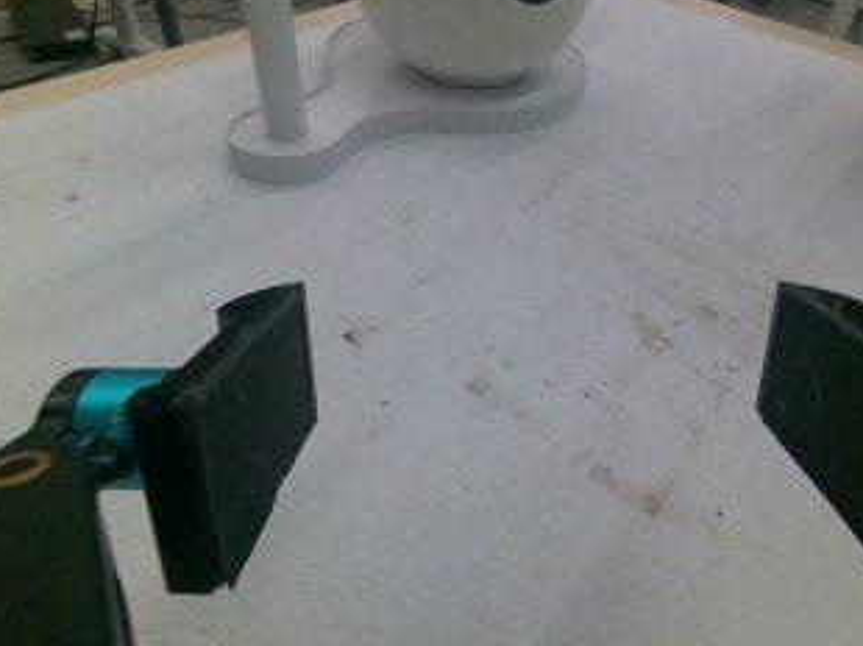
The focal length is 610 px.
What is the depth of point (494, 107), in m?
0.337
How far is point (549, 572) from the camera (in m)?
0.167
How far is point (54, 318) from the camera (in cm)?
21.6
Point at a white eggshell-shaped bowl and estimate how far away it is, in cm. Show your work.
Position in the image: (474, 37)
Edges: (377, 32), (572, 32)
Size in pixels = 572 - 377 = 195 px
True size ≈ 10.8 cm
Distance from the camera = focal length × true size / size in pixels = 610 × 10.8 / 195 = 33.8 cm
